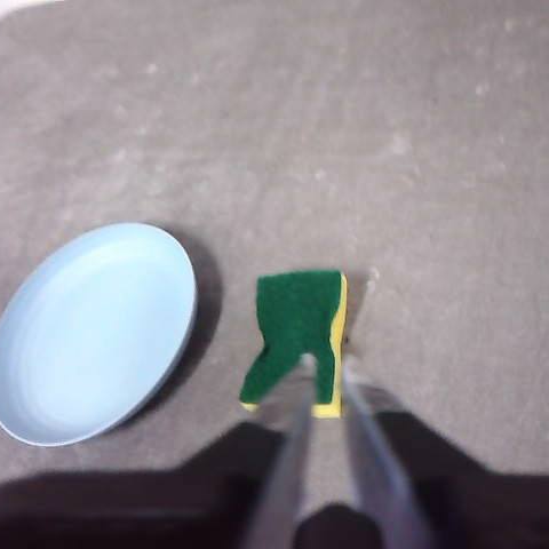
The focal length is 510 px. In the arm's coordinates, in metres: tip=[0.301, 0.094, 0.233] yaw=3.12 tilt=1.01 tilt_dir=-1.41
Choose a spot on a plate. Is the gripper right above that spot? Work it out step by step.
Plate: pixel (89, 332)
Going straight down, the gripper lands at: (429, 522)
Offset right in the image ≈ -0.281 m
Offset up in the image ≈ 0.164 m
Image right, in the arm's axes = (cos(yaw), sin(yaw)) = (cos(3.12), sin(3.12)) = (-1.000, 0.022)
Image up, in the arm's axes = (-sin(yaw), cos(yaw)) = (-0.022, -1.000)
Move = offset right × image right + offset up × image up = -0.281 × (-1.000, 0.022) + 0.164 × (-0.022, -1.000) = (0.277, -0.170) m
Goal = tip + move = (0.301, 0.094) + (0.277, -0.170) = (0.578, -0.076) m
Length of the move = √(0.277² + (-0.170)²) = 0.325 m
Lined up (within 0.02 m)? 0.325 ≥ 0.02, so no
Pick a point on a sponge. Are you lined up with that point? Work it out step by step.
Sponge: pixel (292, 321)
Going straight down, the gripper lands at: (429, 522)
Offset right in the image ≈ -0.078 m
Offset up in the image ≈ 0.125 m
Image right, in the arm's axes = (cos(yaw), sin(yaw)) = (cos(3.12), sin(3.12)) = (-1.000, 0.022)
Image up, in the arm's axes = (-sin(yaw), cos(yaw)) = (-0.022, -1.000)
Move = offset right × image right + offset up × image up = -0.078 × (-1.000, 0.022) + 0.125 × (-0.022, -1.000) = (0.075, -0.127) m
Goal = tip + move = (0.301, 0.094) + (0.075, -0.127) = (0.376, -0.033) m
Length of the move = √(0.075² + (-0.127)²) = 0.147 m
Lined up (within 0.02 m)? 0.147 ≥ 0.02, so no
